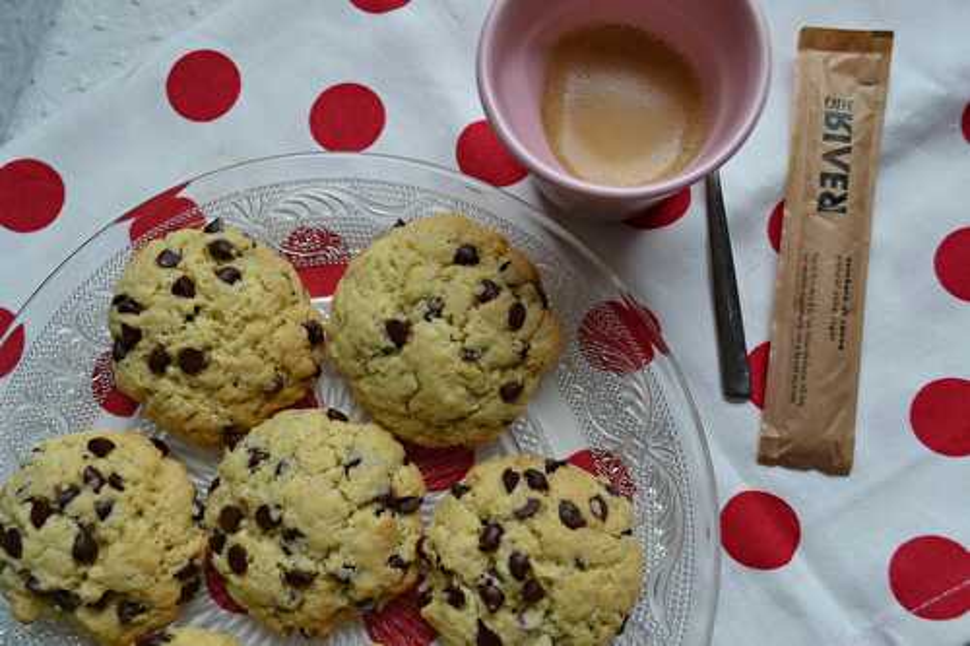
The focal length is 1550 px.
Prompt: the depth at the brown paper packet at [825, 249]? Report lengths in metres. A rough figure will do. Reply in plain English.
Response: The camera is separated from the brown paper packet at [825, 249] by 0.44 m.

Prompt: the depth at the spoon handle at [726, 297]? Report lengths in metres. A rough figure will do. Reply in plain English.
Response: The camera is separated from the spoon handle at [726, 297] by 0.44 m.

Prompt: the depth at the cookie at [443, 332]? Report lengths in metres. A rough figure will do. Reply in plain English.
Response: The camera is separated from the cookie at [443, 332] by 0.41 m.

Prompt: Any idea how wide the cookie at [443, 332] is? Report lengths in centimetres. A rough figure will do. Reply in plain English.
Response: The cookie at [443, 332] is roughly 6 cm across.

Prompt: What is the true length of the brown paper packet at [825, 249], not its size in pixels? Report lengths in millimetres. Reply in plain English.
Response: The length of the brown paper packet at [825, 249] is about 125 mm.

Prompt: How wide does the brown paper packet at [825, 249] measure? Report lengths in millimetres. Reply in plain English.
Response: The width across the brown paper packet at [825, 249] works out to 25 mm.

